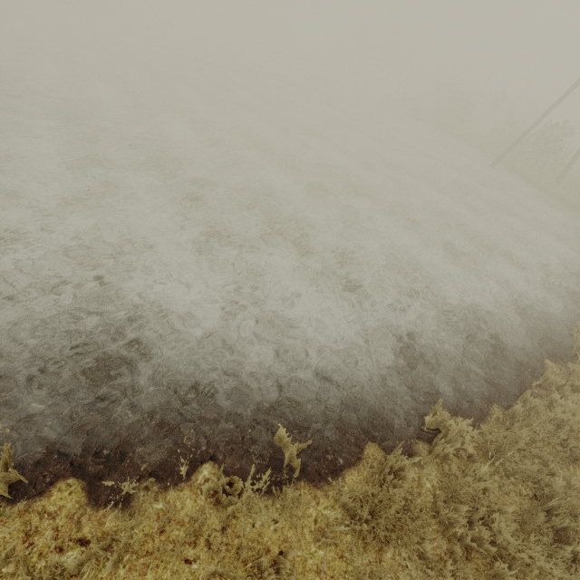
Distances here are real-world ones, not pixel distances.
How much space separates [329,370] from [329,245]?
13.7 ft

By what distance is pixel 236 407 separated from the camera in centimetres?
406

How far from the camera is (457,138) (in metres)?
25.5

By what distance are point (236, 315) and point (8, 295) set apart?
12.1 ft

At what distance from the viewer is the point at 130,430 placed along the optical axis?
3.57 m

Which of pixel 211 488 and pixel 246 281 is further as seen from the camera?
pixel 246 281

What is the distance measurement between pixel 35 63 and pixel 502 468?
2608 cm

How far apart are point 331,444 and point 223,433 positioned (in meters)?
1.44

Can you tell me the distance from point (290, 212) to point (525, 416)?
7320 mm

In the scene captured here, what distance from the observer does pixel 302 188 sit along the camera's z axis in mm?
10695

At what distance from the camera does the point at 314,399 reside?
4.40 metres

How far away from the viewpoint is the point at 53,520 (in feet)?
9.24

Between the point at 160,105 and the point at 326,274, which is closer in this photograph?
the point at 326,274

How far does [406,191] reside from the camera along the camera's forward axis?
12758mm

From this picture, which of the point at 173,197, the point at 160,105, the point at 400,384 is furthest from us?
the point at 160,105

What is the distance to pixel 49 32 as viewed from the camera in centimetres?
2569

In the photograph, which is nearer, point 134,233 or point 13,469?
point 13,469

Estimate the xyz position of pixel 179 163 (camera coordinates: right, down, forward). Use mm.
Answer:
(-3856, -4427, 10156)

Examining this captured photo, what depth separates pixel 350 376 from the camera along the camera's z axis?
15.9ft

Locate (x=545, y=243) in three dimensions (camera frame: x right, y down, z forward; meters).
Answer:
(9.86, -1.80, 11.21)

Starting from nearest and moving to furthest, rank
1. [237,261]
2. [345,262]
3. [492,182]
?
[237,261], [345,262], [492,182]
